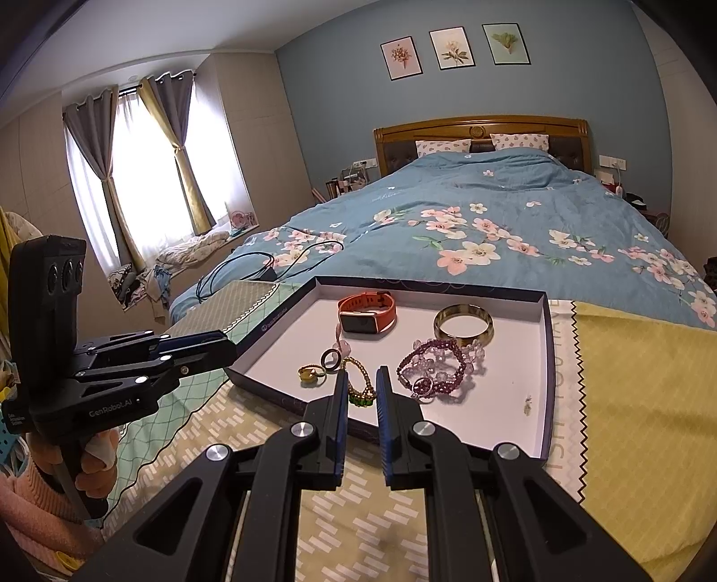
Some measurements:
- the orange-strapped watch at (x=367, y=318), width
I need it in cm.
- Approximately 6.1 cm.
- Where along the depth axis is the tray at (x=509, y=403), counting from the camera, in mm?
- 183 mm or so.
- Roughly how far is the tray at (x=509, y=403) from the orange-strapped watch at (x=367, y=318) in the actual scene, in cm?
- Roughly 16.1 cm.
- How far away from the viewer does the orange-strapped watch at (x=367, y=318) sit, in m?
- The depth is 0.283 m.
